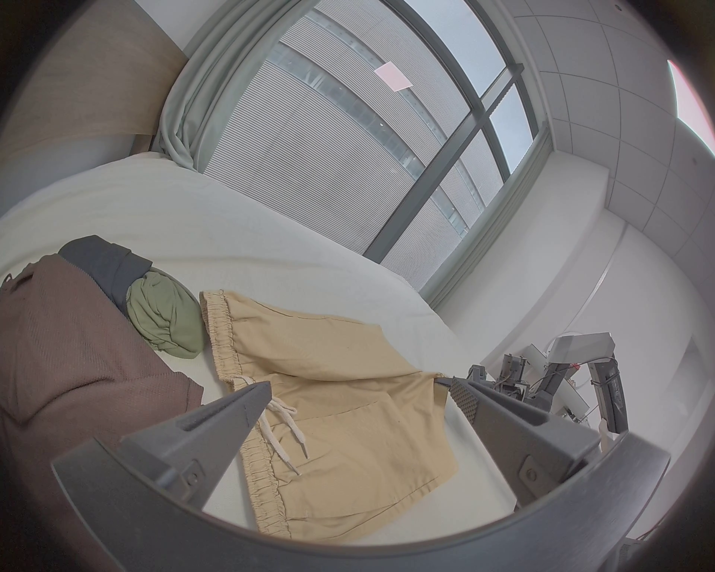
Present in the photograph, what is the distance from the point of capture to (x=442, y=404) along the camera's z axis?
0.378 m

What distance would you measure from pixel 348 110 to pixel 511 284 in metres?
2.069

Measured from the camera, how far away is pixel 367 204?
1.344m

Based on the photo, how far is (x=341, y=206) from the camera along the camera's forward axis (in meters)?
1.269

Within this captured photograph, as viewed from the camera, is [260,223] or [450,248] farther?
[450,248]

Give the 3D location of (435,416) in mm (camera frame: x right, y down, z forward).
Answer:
(169, 279, 350)

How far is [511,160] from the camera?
4.940 feet

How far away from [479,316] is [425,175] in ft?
4.860

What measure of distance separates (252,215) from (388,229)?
1043 mm

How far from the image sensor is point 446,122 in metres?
1.142

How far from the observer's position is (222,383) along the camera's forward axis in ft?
0.634

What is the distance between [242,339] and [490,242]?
2311 mm

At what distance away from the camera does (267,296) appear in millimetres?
379

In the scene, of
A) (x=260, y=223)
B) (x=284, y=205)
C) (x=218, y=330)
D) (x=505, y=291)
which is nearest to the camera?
(x=218, y=330)

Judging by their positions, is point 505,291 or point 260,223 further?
point 505,291

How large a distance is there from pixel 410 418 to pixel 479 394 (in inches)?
13.10

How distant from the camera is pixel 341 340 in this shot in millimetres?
396

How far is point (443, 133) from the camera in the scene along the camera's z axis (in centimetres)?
119.1

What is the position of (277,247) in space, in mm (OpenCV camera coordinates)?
(-260, -129, 601)

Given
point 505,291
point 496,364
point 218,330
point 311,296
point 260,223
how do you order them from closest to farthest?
point 218,330 < point 311,296 < point 260,223 < point 505,291 < point 496,364

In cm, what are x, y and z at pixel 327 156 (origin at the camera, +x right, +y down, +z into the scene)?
(-18.0, -78.1, 102.3)

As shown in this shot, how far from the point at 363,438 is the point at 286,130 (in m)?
1.290

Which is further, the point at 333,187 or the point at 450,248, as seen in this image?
the point at 450,248
